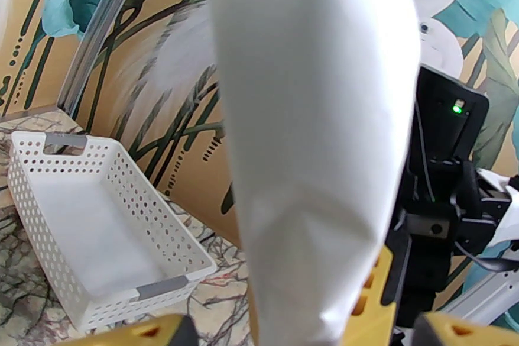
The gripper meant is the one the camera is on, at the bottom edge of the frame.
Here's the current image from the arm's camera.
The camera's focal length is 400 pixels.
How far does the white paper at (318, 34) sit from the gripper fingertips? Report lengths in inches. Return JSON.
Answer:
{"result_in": 2.7}
